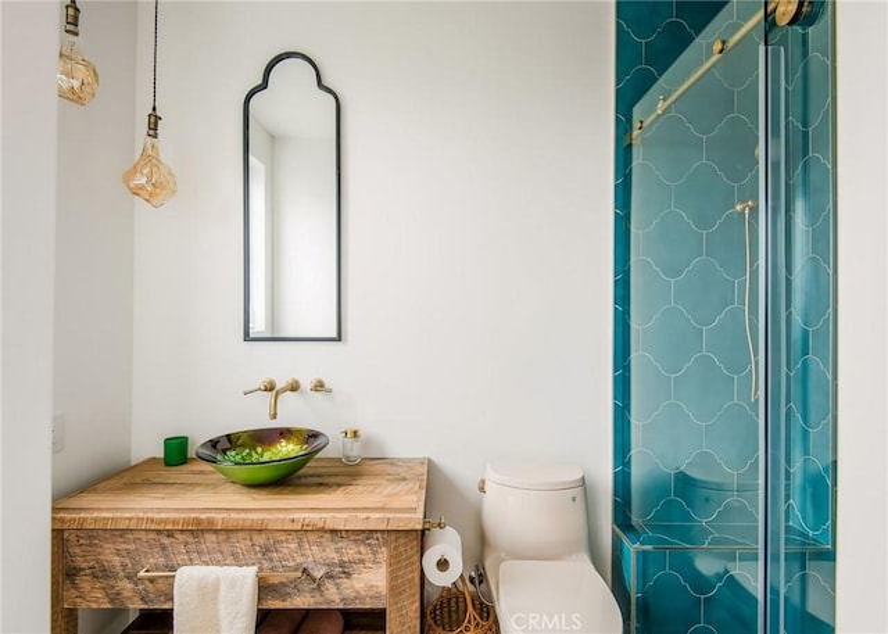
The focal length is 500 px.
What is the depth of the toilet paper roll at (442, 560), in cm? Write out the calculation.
Edges: (445, 525), (445, 587)
Physical span ≈ 15.7 cm
Span in pixels = 587 - 525 = 62 px
Depth = focal length × physical span / span in pixels = 500 × 15.7 / 62 = 126.6 cm
